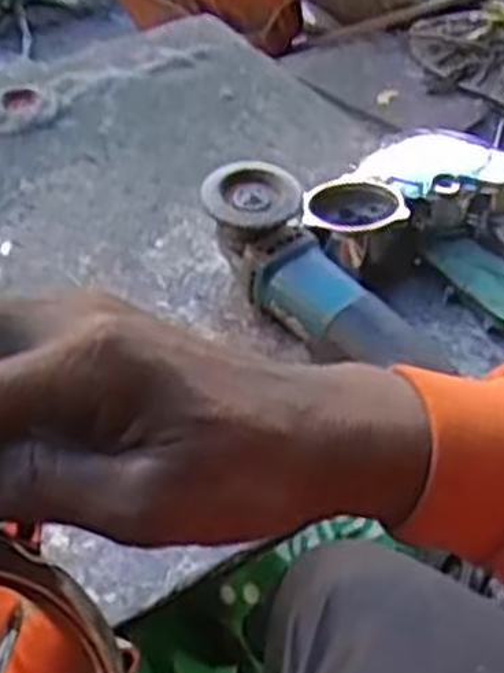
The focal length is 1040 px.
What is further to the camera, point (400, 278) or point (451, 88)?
point (451, 88)

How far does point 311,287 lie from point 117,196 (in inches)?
11.11

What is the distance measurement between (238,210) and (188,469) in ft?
1.91

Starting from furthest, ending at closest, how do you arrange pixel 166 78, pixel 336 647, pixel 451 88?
1. pixel 451 88
2. pixel 166 78
3. pixel 336 647

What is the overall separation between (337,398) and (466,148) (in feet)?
2.33

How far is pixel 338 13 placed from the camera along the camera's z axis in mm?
2320

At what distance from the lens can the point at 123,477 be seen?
0.938ft

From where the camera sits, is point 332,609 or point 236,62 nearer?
point 332,609

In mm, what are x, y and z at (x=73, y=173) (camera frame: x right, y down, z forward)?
(-180, -165, 1055)

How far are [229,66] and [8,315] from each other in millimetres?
974

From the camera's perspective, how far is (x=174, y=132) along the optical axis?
3.634 ft

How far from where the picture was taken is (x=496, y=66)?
1927 mm

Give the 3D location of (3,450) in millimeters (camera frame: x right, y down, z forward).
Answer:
(-69, 32, 296)

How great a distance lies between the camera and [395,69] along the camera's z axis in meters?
1.94

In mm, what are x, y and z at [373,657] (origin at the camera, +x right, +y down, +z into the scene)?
(65, 171, 554)

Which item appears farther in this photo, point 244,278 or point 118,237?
point 118,237

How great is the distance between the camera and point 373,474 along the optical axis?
318 millimetres

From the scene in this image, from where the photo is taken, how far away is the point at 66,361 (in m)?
0.29

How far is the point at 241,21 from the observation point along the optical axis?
255.1 centimetres

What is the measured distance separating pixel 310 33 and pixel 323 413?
6.912ft

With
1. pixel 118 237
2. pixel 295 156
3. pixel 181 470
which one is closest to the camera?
pixel 181 470

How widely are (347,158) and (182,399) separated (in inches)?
32.33

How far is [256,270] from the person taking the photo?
0.85 m
